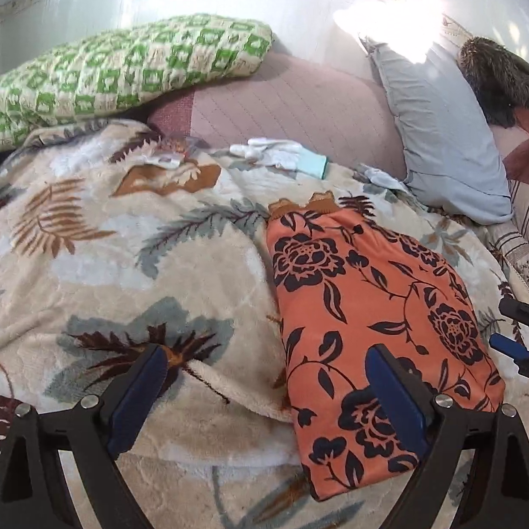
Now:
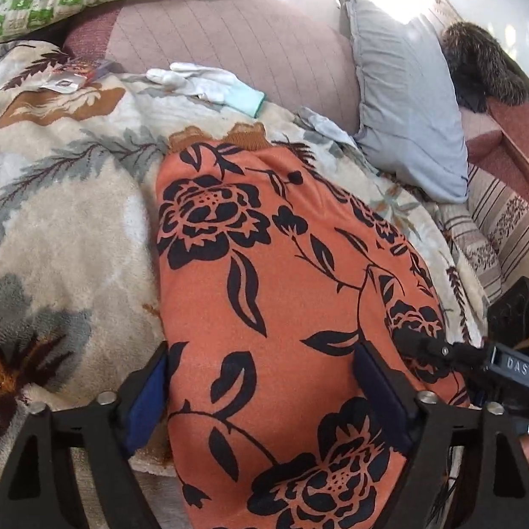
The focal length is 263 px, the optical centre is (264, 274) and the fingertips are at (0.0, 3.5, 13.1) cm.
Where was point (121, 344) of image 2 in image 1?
[253, 339]
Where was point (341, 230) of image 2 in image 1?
[391, 261]
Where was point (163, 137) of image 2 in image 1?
[260, 205]
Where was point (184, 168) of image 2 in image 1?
[284, 229]
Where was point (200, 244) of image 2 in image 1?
[306, 277]
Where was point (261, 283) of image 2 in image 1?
[342, 296]
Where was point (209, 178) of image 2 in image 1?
[303, 235]
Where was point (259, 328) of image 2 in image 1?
[343, 320]
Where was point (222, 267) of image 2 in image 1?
[320, 289]
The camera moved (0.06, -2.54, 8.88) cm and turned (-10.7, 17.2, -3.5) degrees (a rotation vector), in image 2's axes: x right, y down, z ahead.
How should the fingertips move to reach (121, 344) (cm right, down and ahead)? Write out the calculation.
In image 1: (253, 339)
Lens distortion: too large to triangulate
Depth ≈ 12.1 cm
Right of the camera ≈ -7.6 cm
Down from the camera ≈ 3.7 cm
From the fingertips = (right, down, depth) - fingertips = (-7.6, 3.7, 12.1) - (0.0, 3.5, 13.1) = (-7.6, 0.2, -1.0) cm
Between the fingers? no
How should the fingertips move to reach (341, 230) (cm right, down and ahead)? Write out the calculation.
In image 1: (391, 261)
Lens distortion: too large to triangulate
Depth ≈ 17.3 cm
Right of the camera ≈ 5.3 cm
Down from the camera ≈ -3.0 cm
From the fingertips = (right, down, depth) - fingertips = (5.3, -3.0, 17.3) - (0.0, 3.5, 13.1) = (5.3, -6.5, 4.2) cm
Between the fingers? no
